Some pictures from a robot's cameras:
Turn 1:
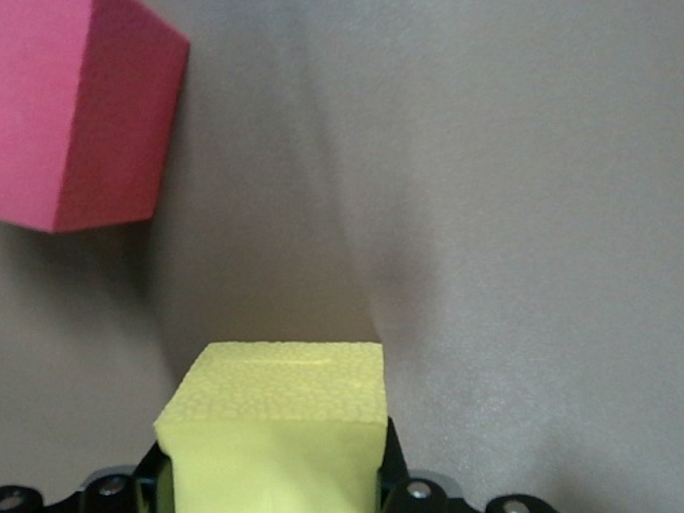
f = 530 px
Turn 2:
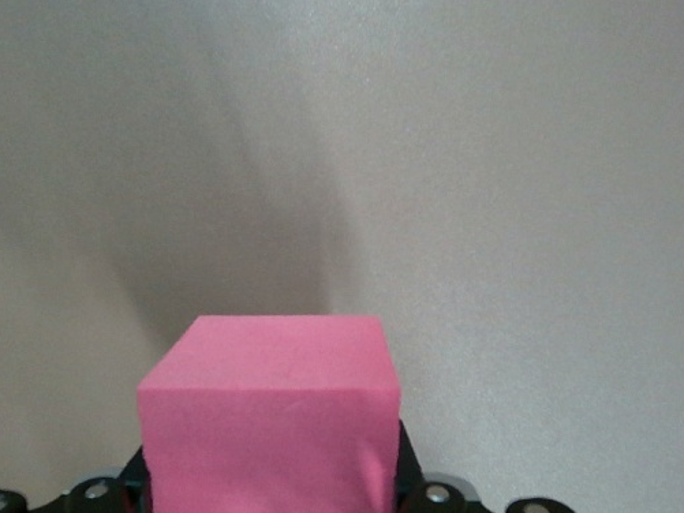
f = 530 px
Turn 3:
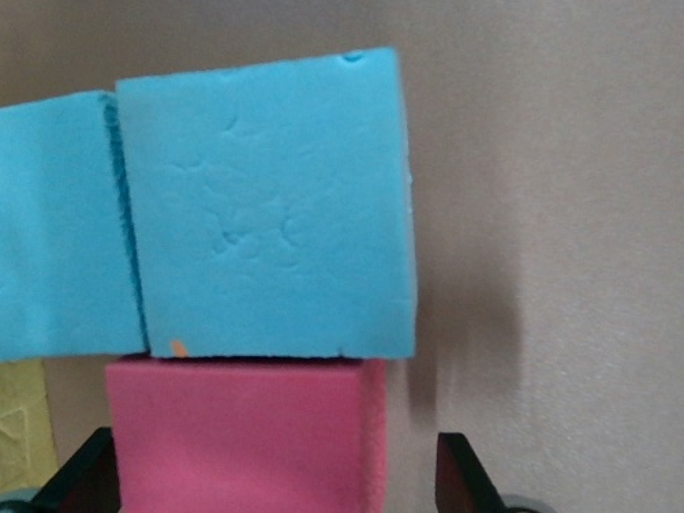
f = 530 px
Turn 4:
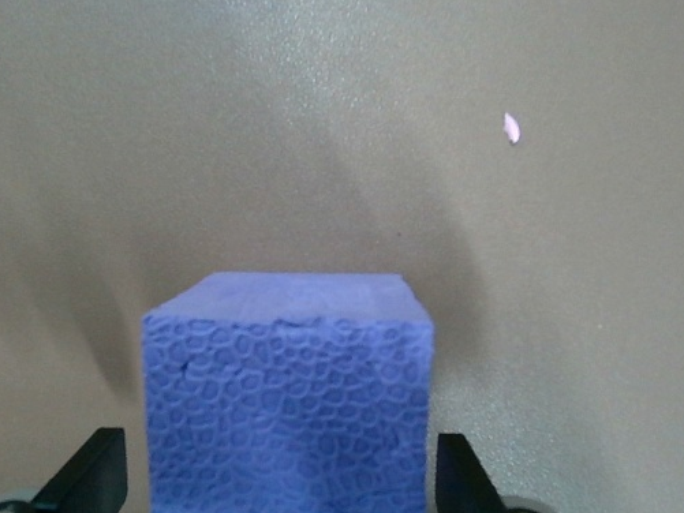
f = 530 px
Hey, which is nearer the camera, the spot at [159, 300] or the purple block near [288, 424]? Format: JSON {"answer": "purple block near [288, 424]"}
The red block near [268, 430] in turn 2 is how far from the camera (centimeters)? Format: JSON {"answer_cm": 11.5}
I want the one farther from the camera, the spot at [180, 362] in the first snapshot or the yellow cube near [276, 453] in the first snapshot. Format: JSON {"answer": "spot at [180, 362] in the first snapshot"}
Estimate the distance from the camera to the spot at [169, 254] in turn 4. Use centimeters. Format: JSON {"answer_cm": 16.6}
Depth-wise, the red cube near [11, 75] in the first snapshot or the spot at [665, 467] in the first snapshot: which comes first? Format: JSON {"answer": "red cube near [11, 75] in the first snapshot"}
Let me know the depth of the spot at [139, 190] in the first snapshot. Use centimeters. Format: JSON {"answer_cm": 15.8}
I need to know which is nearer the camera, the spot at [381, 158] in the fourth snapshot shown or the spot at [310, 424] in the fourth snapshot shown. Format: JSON {"answer": "spot at [310, 424] in the fourth snapshot shown"}
